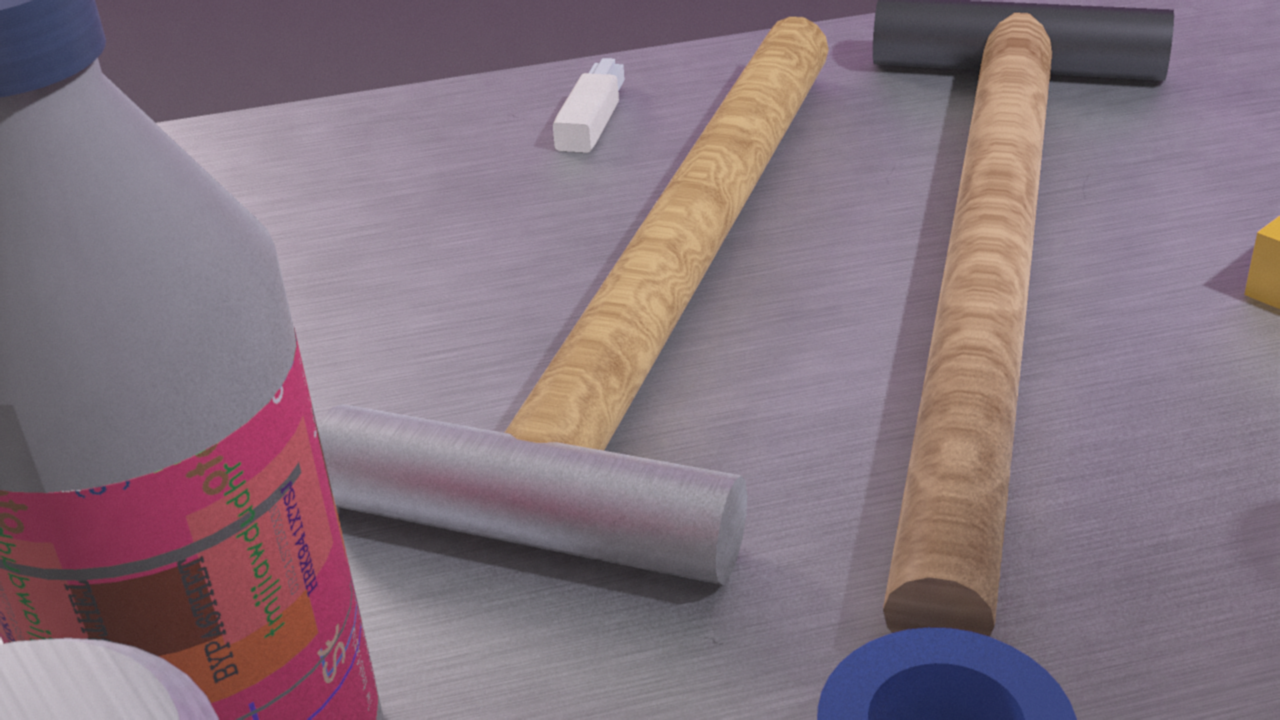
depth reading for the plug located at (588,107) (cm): 57
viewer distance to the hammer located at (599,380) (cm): 41
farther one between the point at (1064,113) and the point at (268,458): point at (1064,113)
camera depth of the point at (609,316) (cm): 43
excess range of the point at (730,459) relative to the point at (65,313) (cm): 18
